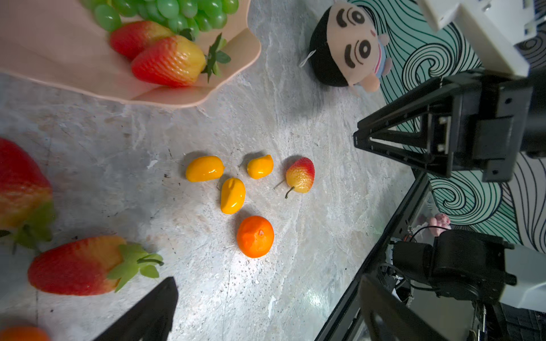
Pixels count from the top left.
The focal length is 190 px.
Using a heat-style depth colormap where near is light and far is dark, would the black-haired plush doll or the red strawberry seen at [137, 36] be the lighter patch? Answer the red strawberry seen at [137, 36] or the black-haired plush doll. the red strawberry
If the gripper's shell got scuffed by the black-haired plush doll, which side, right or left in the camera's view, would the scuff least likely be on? left
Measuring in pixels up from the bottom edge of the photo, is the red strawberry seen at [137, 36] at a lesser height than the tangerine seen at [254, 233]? no
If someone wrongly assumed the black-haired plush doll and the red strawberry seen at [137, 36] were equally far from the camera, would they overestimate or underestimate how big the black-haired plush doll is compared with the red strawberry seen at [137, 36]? underestimate
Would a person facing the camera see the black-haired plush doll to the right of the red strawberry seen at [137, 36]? no
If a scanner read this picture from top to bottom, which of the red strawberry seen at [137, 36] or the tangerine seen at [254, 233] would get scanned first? the red strawberry
